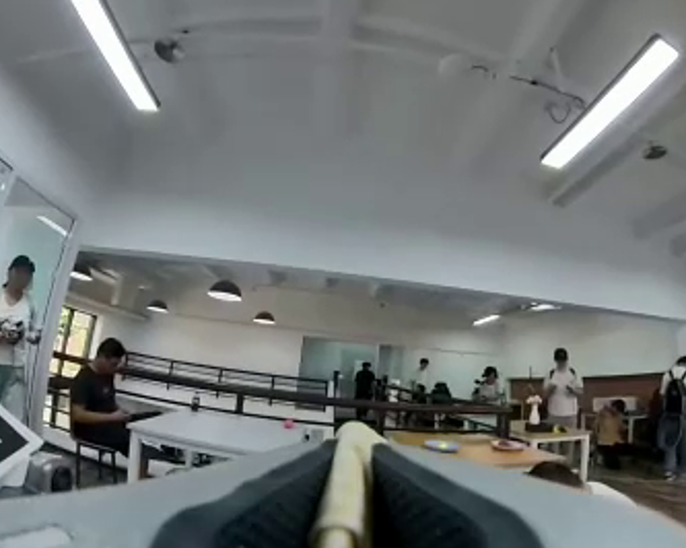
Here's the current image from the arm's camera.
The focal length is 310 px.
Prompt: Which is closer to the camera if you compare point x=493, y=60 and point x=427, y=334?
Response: point x=493, y=60

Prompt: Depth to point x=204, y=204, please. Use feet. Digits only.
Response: 10.8

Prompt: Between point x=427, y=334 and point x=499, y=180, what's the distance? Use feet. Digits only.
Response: 10.1

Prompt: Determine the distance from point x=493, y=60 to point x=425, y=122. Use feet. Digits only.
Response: 3.2

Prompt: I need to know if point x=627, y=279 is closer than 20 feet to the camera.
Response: Yes

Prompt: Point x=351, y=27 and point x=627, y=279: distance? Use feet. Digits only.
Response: 15.4

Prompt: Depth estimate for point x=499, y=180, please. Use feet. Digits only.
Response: 12.3

